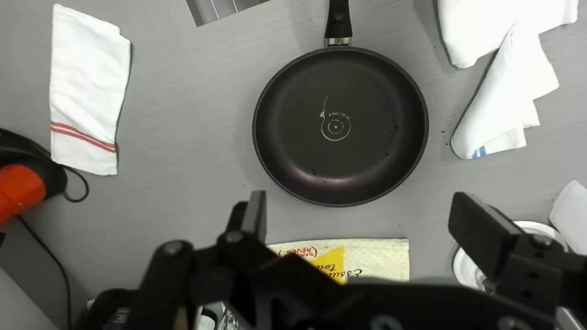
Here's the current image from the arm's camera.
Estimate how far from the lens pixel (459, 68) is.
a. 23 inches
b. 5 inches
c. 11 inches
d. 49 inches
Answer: a.
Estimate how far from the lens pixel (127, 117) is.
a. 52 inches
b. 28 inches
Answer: b.
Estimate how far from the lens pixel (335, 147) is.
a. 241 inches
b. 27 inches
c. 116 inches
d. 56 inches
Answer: b.
